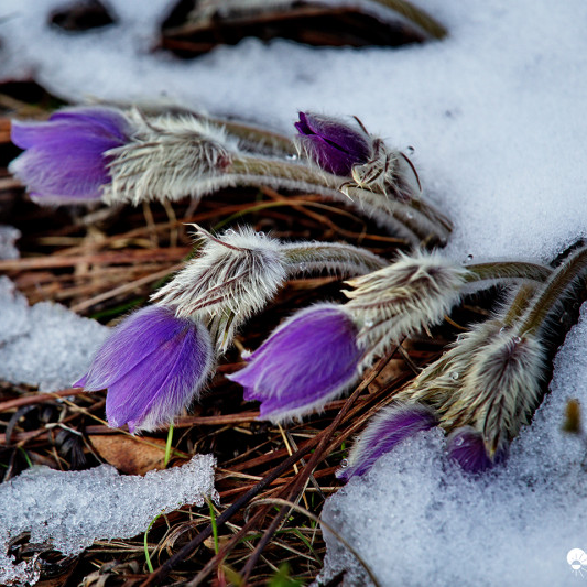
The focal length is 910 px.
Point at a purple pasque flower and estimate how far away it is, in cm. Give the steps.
Location: (150, 368)
Edges: (105, 412), (198, 323)
Size in the image = √((198 - 105)² + (412 - 323)²) = 129 px
Real size ≈ 3.9 cm
Depth = focal length × real size / size in the image = 910 × 3.9 / 129 = 27.5 cm
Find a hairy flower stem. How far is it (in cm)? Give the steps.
Location: (363, 200)
Edges: (234, 159), (449, 231)
Size in the image = √((449 - 234)² + (231 - 159)²) = 227 px
Real size ≈ 7.7 cm
Depth = focal length × real size / size in the image = 910 × 7.7 / 227 = 30.9 cm
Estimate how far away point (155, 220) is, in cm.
36.6
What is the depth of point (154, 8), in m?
0.402
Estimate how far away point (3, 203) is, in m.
0.375
